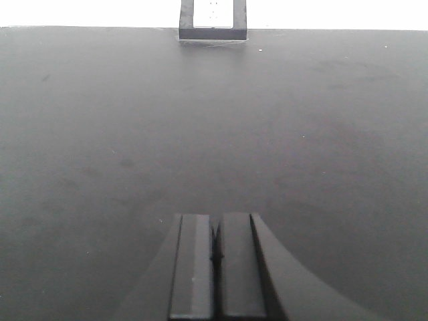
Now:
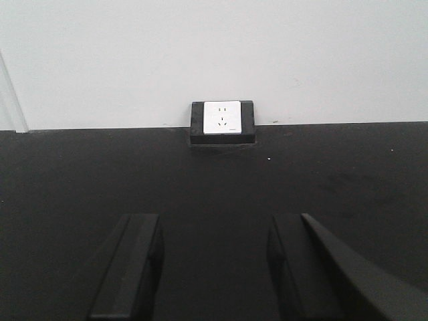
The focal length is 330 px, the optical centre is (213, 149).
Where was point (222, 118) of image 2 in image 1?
[213, 12]
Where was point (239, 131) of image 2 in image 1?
[231, 25]
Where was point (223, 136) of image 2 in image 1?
[213, 29]
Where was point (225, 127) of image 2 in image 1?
[216, 21]
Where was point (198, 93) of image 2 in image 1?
out of view
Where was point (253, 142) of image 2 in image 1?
[244, 38]
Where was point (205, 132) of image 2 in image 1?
[195, 24]
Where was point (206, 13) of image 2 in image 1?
out of view
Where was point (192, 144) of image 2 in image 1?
[181, 38]
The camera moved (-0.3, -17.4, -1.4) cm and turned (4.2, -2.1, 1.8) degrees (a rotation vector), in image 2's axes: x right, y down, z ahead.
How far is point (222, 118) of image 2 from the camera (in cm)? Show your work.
Match in image 1: (213, 12)
Lens distortion: small
With the camera's turn undone = (213, 12) rotated by (-4.2, 2.1, -1.8) degrees = (221, 39)
Disparity in y = 39 - 118 = -79 px
Pixels from centre = 39 - 149 = -110 px
Depth = (focal length * move down - pixels from centre * move ahead) / disparity = (330 * (-17.4) - (-110) * (-1.4)) / (-79) = (-5742 - 154) / (-79) = -5896 / (-79) = 74.6 cm
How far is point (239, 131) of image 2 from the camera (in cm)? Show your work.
Match in image 1: (231, 25)
Lens distortion: small
With the camera's turn undone = (231, 25) rotated by (-4.2, 2.1, -1.8) degrees = (239, 51)
Disparity in y = 51 - 131 = -80 px
Pixels from centre = 51 - 149 = -98 px
Depth = (focal length * move down - pixels from centre * move ahead) / disparity = (330 * (-17.4) - (-98) * (-1.4)) / (-80) = (-5742 - 137.2) / (-80) = -5879.2 / (-80) = 73.5 cm
